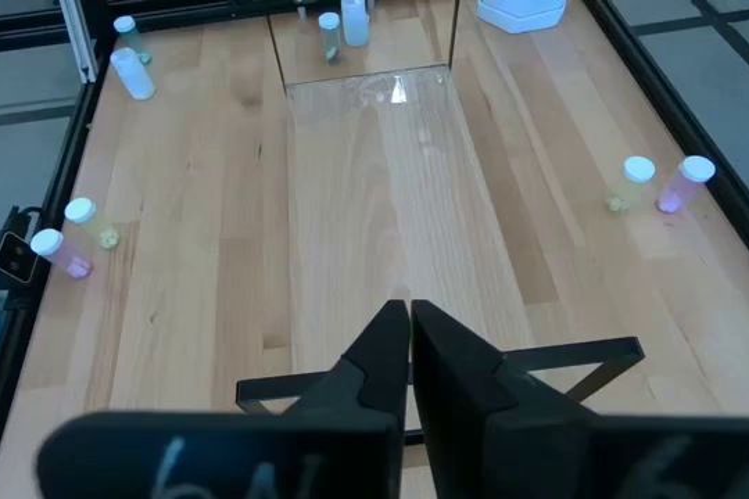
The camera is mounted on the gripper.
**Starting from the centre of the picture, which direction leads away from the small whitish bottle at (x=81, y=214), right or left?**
Right

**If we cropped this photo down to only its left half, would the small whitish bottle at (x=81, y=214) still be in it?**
Yes

